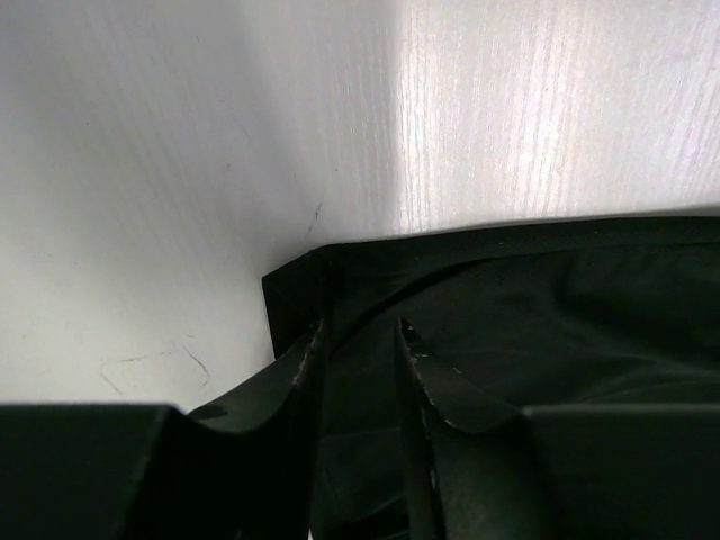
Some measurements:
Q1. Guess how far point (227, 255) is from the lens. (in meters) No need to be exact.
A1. 0.15m

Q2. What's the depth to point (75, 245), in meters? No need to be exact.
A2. 0.14m

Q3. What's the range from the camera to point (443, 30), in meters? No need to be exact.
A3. 0.11m

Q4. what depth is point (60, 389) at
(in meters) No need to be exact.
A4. 0.19m

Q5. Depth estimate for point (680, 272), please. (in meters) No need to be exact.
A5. 0.17m

